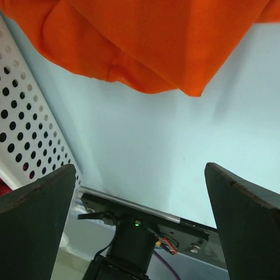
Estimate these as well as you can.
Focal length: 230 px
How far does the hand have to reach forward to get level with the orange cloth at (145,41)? 4.1 cm.
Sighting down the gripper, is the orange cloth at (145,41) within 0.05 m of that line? No.
